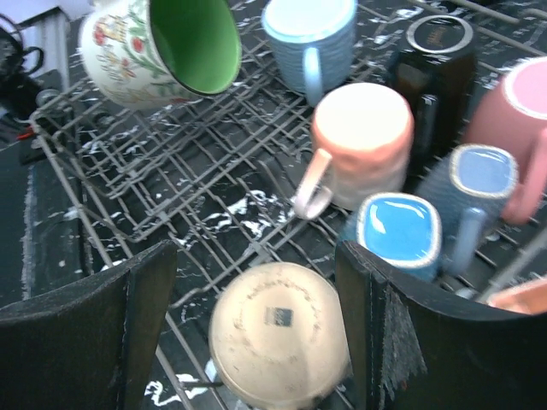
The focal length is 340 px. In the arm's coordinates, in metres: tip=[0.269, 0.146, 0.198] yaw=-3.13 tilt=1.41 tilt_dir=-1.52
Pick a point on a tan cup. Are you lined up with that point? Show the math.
Tan cup: pixel (363, 121)
Spot straight below the gripper: (285, 294)
Error right in the picture ≈ 0.068 m
Error up in the picture ≈ 0.134 m
Picture right, in the arm's axes = (cos(yaw), sin(yaw)) = (cos(-3.13), sin(-3.13)) = (-1.000, -0.012)
Picture up, in the arm's axes = (-sin(yaw), cos(yaw)) = (0.012, -1.000)
Move = error right × picture right + error up × picture up = 0.068 × (-1.000, -0.012) + 0.134 × (0.012, -1.000) = (-0.066, -0.135) m
New position = tip + move = (0.269, 0.146) + (-0.066, -0.135) = (0.203, 0.011) m
Length of the move = √((-0.066)² + (-0.135)²) = 0.150 m
Lined up (within 0.02 m)? 0.150 ≥ 0.02, so no
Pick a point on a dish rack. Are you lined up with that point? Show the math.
Dish rack: pixel (141, 174)
Spot straight below the gripper: (285, 294)
Error right in the picture ≈ -0.197 m
Error up in the picture ≈ 0.192 m
Picture right, in the arm's axes = (cos(yaw), sin(yaw)) = (cos(-3.13), sin(-3.13)) = (-1.000, -0.012)
Picture up, in the arm's axes = (-sin(yaw), cos(yaw)) = (0.012, -1.000)
Move = error right × picture right + error up × picture up = -0.197 × (-1.000, -0.012) + 0.192 × (0.012, -1.000) = (0.199, -0.190) m
New position = tip + move = (0.269, 0.146) + (0.199, -0.190) = (0.468, -0.044) m
Length of the move = √(0.199² + (-0.190)²) = 0.275 m
Lined up (within 0.02 m)? 0.275 ≥ 0.02, so no
